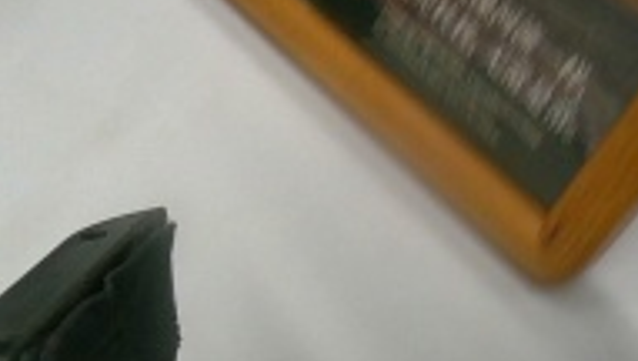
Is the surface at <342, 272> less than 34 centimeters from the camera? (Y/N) Y
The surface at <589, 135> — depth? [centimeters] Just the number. 16.0
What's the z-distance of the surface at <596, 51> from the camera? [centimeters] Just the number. 15.6
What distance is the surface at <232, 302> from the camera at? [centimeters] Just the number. 17.6
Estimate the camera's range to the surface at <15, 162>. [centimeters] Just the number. 19.7
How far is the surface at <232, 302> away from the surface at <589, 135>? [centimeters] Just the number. 9.2
